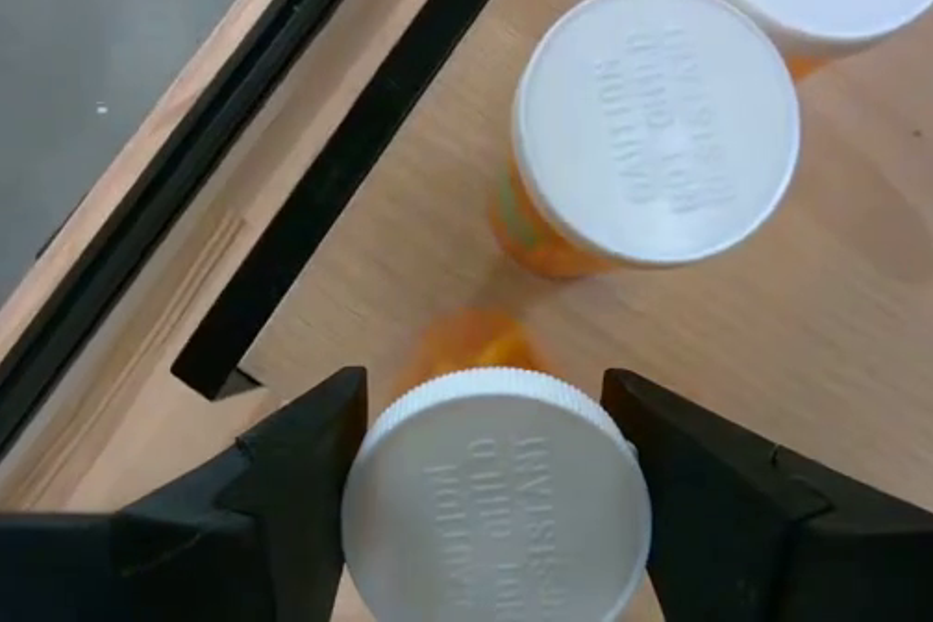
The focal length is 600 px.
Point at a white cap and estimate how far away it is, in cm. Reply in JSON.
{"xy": [497, 504], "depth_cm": 8.1}
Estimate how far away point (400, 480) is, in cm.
8.1
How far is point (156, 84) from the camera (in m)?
1.127
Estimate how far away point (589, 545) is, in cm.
8.2
